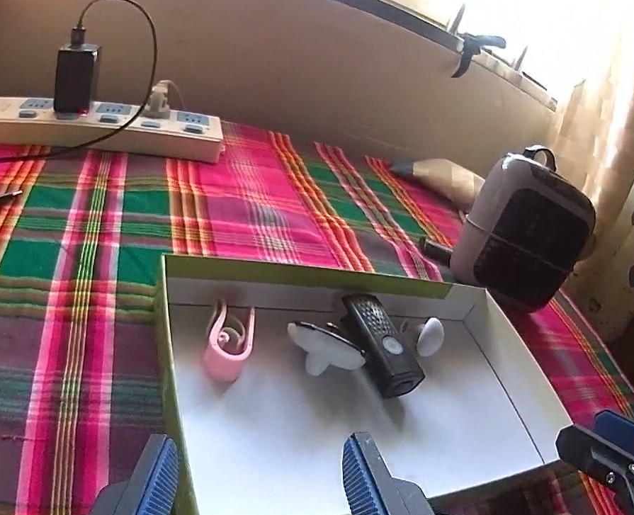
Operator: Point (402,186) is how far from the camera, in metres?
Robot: 0.554
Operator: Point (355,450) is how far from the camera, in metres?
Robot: 0.102
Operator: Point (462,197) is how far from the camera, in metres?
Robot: 0.548
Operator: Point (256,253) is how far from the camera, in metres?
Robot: 0.307
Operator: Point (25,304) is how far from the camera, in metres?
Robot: 0.194
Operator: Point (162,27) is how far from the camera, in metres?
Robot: 0.486
